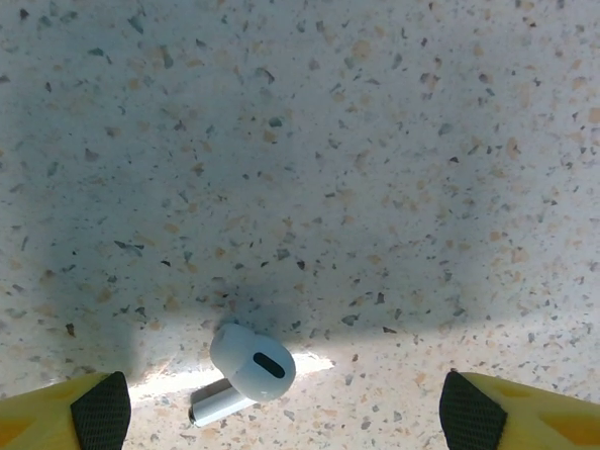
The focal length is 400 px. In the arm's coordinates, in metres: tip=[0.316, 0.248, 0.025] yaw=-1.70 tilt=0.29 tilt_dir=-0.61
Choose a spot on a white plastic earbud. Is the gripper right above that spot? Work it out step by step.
White plastic earbud: at (258, 366)
Spot straight below the gripper: (281, 384)
Error right in the image ≈ -0.006 m
Error up in the image ≈ 0.004 m
Image right, in the arm's axes = (cos(yaw), sin(yaw)) = (cos(-1.70), sin(-1.70)) = (-0.129, -0.992)
Image up, in the arm's axes = (-sin(yaw), cos(yaw)) = (0.992, -0.129)
Move = error right × image right + error up × image up = -0.006 × (-0.129, -0.992) + 0.004 × (0.992, -0.129) = (0.005, 0.005) m
New position = tip + move = (0.316, 0.248) + (0.005, 0.005) = (0.321, 0.253) m
Distance to move = √(0.005² + 0.005²) = 0.007 m
Lined up (within 0.02 m)? 0.007 < 0.02, so yes
